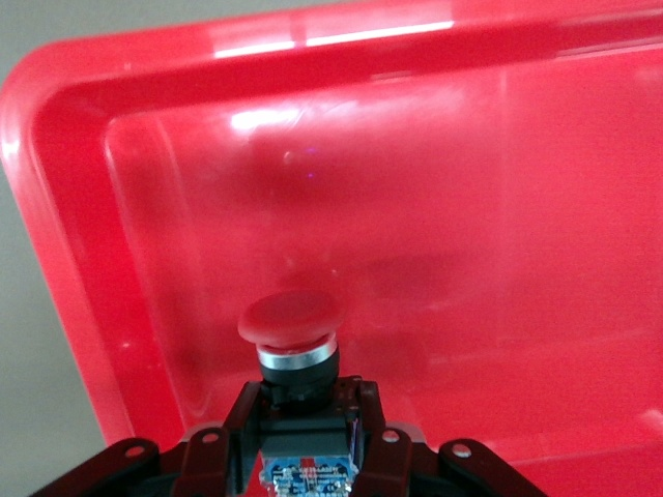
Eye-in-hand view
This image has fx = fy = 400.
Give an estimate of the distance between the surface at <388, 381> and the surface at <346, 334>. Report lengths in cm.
Approximately 3.6 cm.
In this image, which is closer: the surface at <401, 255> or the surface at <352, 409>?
I'd say the surface at <352, 409>.
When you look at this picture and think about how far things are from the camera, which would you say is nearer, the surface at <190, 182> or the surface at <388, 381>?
The surface at <190, 182> is in front.
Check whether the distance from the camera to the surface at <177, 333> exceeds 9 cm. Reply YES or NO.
YES
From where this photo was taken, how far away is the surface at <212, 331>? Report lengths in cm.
Roughly 20.0 cm.
